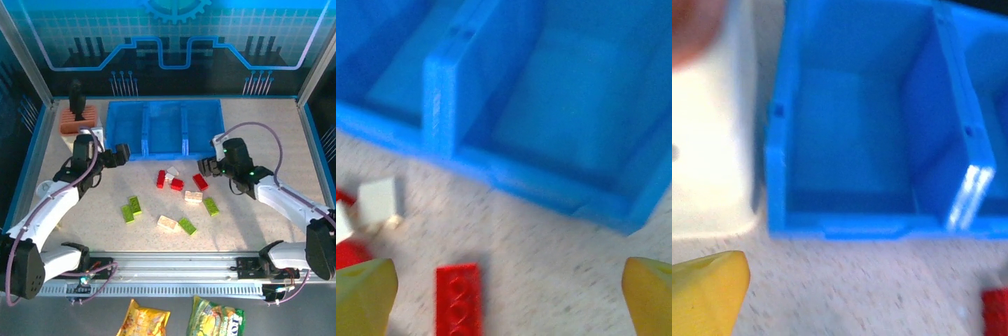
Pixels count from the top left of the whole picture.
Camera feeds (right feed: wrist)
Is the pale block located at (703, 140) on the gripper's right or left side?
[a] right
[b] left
[b]

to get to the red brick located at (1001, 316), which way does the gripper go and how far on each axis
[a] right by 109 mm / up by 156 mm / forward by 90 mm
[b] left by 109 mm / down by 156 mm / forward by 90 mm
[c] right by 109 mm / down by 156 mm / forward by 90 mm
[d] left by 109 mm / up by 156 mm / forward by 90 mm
[c]

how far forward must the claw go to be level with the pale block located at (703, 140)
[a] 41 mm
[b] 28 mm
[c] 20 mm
[a]

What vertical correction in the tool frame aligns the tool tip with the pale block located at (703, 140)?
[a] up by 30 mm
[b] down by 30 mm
[a]

